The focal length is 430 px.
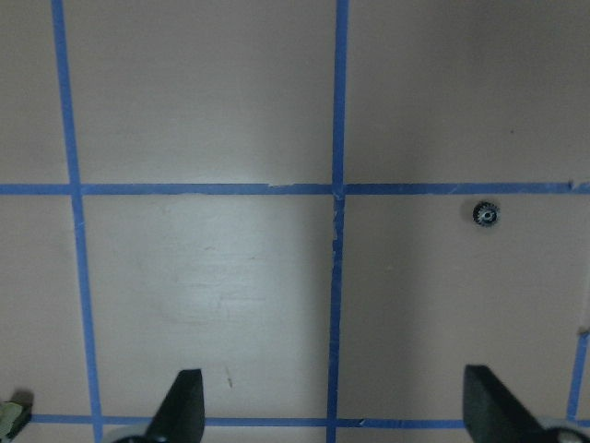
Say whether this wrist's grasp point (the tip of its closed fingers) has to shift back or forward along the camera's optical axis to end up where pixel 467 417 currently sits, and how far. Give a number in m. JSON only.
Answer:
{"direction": "back", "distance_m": 0.019}

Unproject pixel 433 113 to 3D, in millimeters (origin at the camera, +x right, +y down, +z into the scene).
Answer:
(118, -95, 371)

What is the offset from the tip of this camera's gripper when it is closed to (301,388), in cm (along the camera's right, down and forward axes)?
(-0.8, 10.8, 27.0)

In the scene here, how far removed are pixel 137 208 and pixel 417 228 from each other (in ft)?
0.845

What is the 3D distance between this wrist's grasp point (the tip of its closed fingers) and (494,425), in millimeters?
58

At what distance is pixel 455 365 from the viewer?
423mm

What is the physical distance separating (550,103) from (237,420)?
1.380 feet

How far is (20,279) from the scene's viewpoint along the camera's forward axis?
409 millimetres

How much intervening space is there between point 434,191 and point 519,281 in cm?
12.1

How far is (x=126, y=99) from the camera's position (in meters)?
0.373

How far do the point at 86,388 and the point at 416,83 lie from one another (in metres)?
0.433

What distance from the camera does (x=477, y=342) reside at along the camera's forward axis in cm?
41.7

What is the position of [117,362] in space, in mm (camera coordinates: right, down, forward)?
(-180, 139, 427)

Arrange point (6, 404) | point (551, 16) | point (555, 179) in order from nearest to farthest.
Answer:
1. point (551, 16)
2. point (555, 179)
3. point (6, 404)

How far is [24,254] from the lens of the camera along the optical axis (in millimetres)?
404

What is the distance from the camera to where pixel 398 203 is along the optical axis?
38.9 cm

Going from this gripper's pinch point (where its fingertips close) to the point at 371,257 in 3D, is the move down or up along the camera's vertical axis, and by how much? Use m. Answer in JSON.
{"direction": "up", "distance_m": 0.026}

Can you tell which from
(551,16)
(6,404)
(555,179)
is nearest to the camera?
(551,16)

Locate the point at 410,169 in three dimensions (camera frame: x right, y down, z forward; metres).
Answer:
(0.101, -0.048, 0.382)

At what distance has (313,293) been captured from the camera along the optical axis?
1.340ft

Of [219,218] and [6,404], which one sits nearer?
[219,218]

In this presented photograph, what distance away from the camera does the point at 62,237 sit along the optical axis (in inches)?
15.75

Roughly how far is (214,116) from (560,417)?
452mm

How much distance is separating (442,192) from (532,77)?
0.121m

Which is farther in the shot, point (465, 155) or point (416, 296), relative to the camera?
point (416, 296)

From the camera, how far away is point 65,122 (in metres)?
0.377
